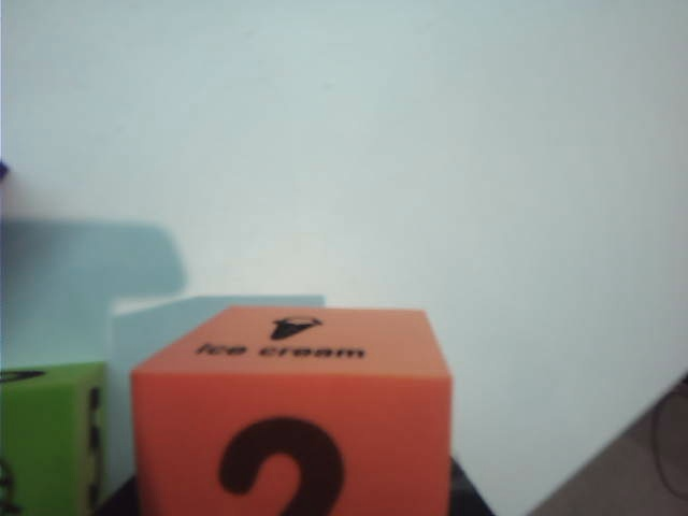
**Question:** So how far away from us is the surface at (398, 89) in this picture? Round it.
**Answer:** 20 cm

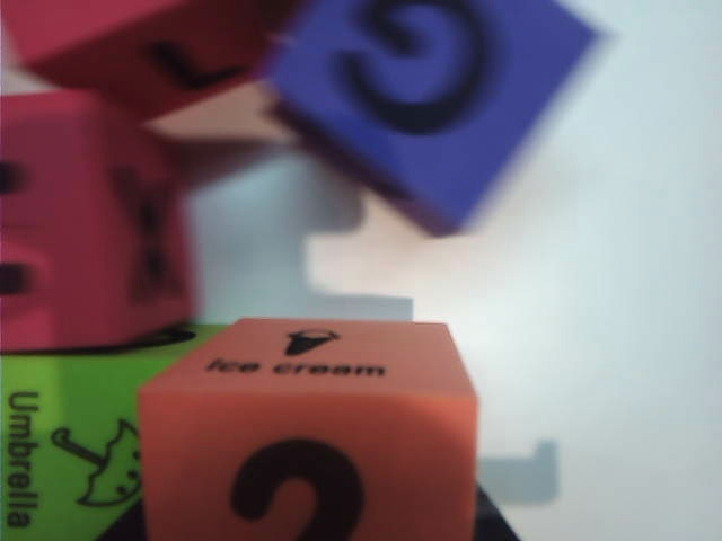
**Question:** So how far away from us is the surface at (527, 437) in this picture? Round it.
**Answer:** 15 cm

